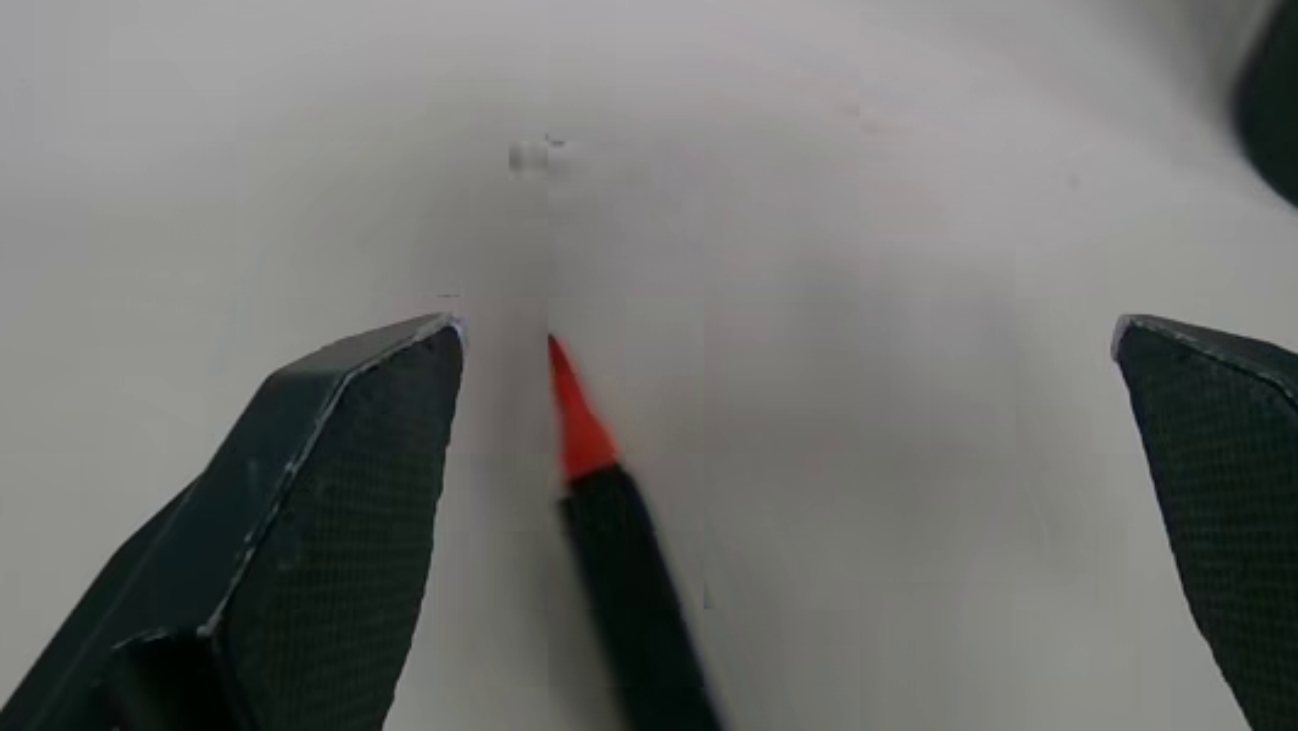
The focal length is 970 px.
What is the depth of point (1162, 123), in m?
0.194
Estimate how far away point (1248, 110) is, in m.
0.195
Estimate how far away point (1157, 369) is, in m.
0.096
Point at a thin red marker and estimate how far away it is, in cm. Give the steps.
Pixel: (619, 576)
Edges: (591, 606), (669, 580)
Apparent span = √((669 − 591)² + (606 − 580)²) = 82 px
Actual span ≈ 1.2 cm
Distance from the camera = focal length × actual span / apparent span = 970 × 1.2 / 82 = 14.2 cm
